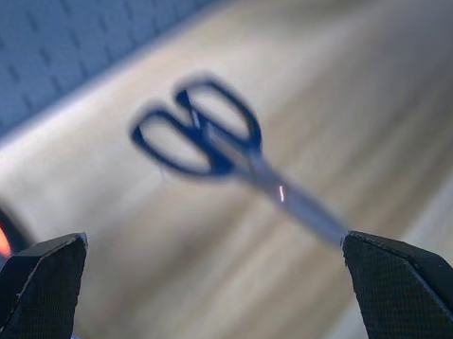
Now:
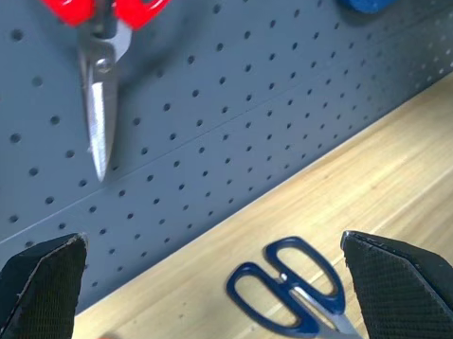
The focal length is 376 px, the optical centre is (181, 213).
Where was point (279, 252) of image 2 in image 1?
[191, 97]
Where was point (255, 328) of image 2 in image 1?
[165, 174]
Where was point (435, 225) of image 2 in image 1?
[350, 67]
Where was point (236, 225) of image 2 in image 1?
[141, 68]
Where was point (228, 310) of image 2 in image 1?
[135, 158]
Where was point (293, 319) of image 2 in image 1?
[205, 162]
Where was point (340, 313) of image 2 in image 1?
[255, 152]
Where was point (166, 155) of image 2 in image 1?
out of view
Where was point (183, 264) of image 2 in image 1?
[78, 112]
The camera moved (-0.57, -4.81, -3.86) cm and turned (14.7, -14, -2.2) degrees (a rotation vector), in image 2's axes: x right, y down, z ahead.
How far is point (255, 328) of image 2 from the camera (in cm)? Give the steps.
Same point in image 1: (165, 174)
Lens distortion: small
With the camera's turn undone = (165, 174) rotated by (-14.7, 14, 2.2) degrees = (258, 273)
Parallax in y = 273 − 328 = -55 px
Pixels from centre = 273 − 213 = 60 px
Depth = (focal length × move down − pixels from centre × move ahead) / parallax = (376 × (-4.81) − 60 × (-3.86)) / (-55) = (-1808.56 − (-231.6)) / (-55) = -1576.96 / (-55) = 28.7 cm
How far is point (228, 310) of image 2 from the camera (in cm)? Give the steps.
Same point in image 1: (135, 158)
Lens distortion: small
With the camera's turn undone = (135, 158) rotated by (-14.7, 14, 2.2) degrees = (228, 256)
Parallax in y = 256 − 310 = -54 px
Pixels from centre = 256 − 213 = 43 px
Depth = (focal length × move down − pixels from centre × move ahead) / parallax = (376 × (-4.81) − 43 × (-3.86)) / (-54) = (-1808.56 − (-165.98)) / (-54) = -1642.58 / (-54) = 30.4 cm
